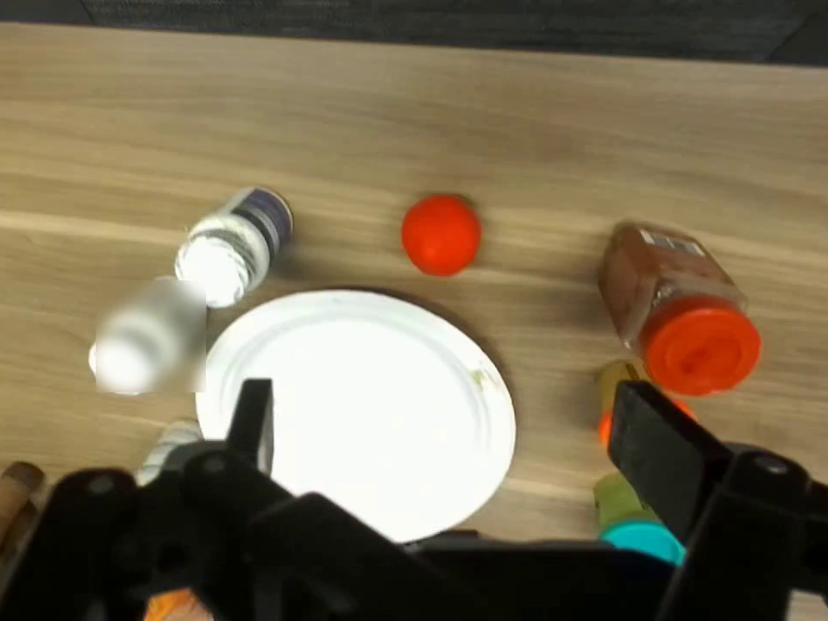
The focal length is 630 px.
the spice bottle at [673, 298] how wide
No need to be exact. Don't use digits. -> six centimetres
Give me the depth of the white plate at [393, 410]. No need to be exact. Don't use digits. -> forty-four centimetres
What is the distance between the camera and the spice bottle at [673, 298]? No need to be exact. Don't use digits. -> twenty-seven centimetres
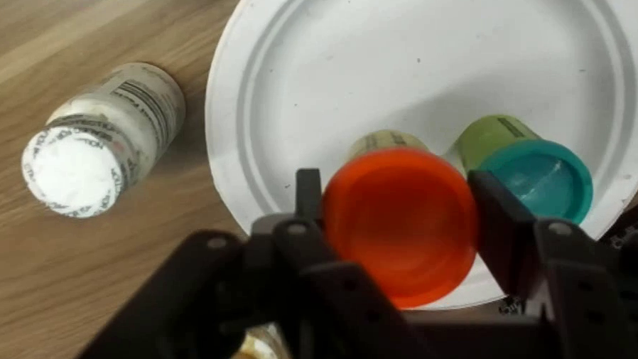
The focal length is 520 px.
the bottle at [101, 143] how wide
No need to be exact. Don't use digits. -> four centimetres
Give me the depth of the white plate at [452, 10]. No need to be exact. Don't use digits. -> twenty-five centimetres
What is the distance between the camera and the bottle at [101, 143]? No need to be exact. Don't use digits. -> twenty centimetres
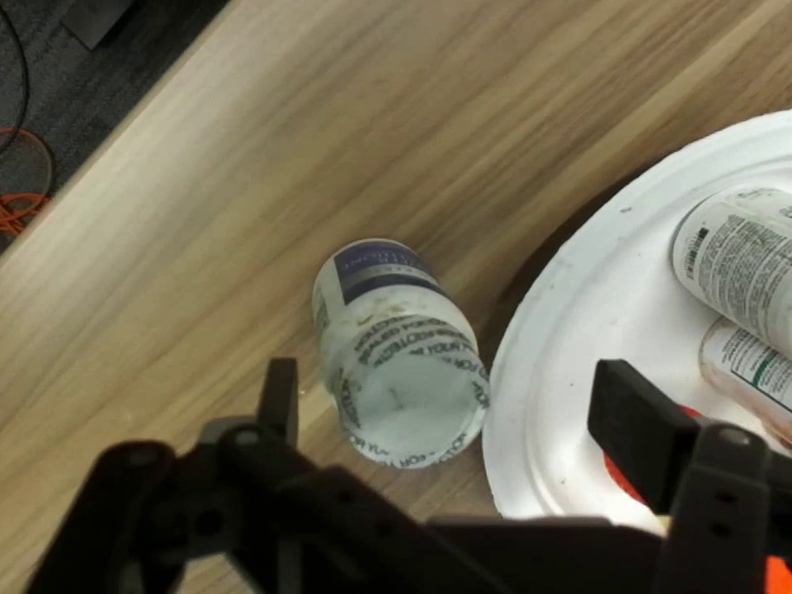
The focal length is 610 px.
the white bottle at [407, 380] how wide
No need to be exact. Don't use digits. -> four centimetres
Give me the depth of the white bottle at [407, 380]. No need to be exact. Don't use digits. -> fifteen centimetres
